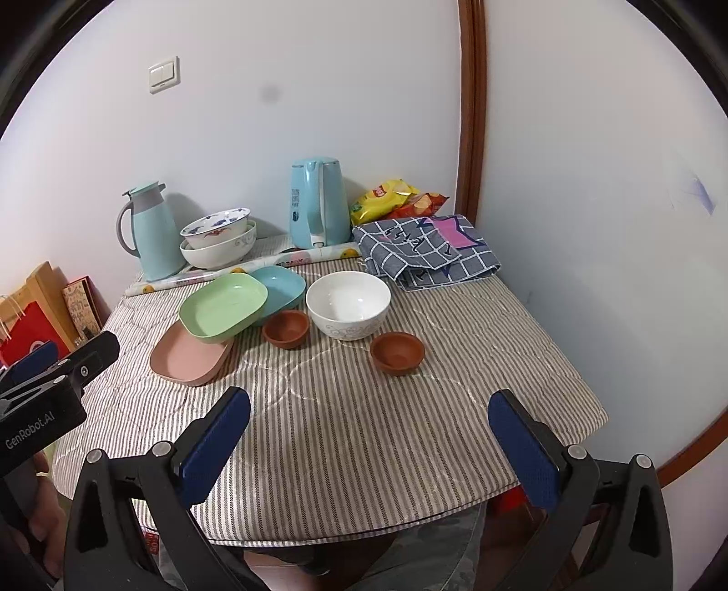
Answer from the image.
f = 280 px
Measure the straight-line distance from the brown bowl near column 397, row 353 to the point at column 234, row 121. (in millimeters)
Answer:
656 millimeters
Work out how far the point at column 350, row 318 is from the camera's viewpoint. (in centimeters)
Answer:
43.9 centimeters
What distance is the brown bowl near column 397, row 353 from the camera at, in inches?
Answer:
15.0 inches
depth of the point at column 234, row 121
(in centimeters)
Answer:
51.4 centimeters
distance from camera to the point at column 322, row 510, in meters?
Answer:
0.227 meters
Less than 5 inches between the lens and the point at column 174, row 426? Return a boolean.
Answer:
false
